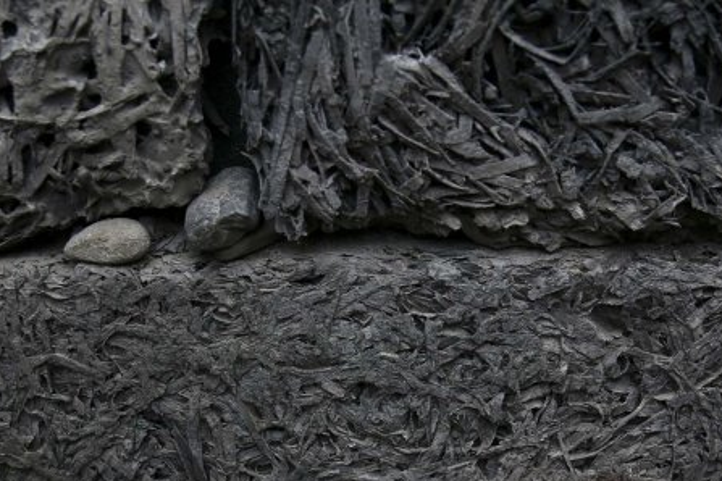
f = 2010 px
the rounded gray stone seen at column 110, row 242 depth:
988 mm
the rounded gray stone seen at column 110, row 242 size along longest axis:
42 mm
